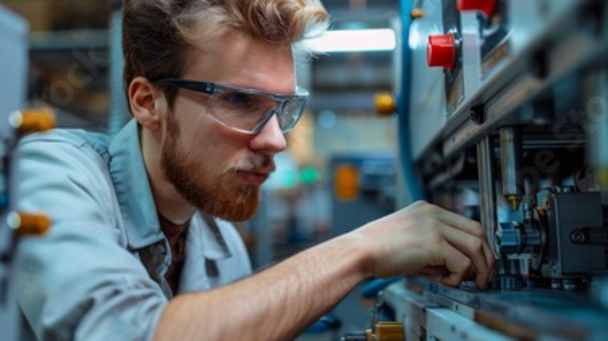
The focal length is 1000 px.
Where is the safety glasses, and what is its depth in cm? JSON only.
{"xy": [246, 105], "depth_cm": 99.5}
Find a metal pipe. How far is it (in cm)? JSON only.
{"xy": [487, 193], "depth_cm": 89.2}
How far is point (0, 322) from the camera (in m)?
0.80
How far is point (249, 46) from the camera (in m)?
1.00
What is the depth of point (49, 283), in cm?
81.7
